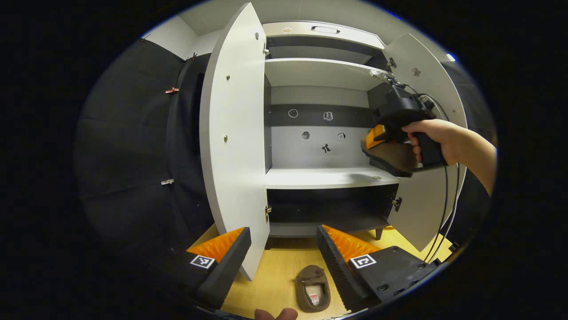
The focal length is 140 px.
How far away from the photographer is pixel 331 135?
2.084 feet

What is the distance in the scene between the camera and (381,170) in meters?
0.511

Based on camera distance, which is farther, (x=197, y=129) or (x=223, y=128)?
(x=197, y=129)

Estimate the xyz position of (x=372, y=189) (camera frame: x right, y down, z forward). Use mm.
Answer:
(417, 147, 558)

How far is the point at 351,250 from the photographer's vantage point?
0.263 feet

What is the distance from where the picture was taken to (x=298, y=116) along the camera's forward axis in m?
0.626

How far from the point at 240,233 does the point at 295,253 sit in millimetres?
448

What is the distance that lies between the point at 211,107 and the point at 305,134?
0.548m

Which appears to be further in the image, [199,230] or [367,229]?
[199,230]

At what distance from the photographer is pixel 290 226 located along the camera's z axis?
45.4 cm

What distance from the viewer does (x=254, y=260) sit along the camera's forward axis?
0.252 metres

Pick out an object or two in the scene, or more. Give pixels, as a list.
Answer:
- cable [443,213]

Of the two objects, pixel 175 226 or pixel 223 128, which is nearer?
pixel 223 128

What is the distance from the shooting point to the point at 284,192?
660 millimetres

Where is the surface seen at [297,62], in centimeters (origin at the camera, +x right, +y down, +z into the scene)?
(4.7, -38.4, 37.0)

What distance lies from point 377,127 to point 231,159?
0.918 feet

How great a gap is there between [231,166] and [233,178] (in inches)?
0.84

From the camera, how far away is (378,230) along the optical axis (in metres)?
0.411
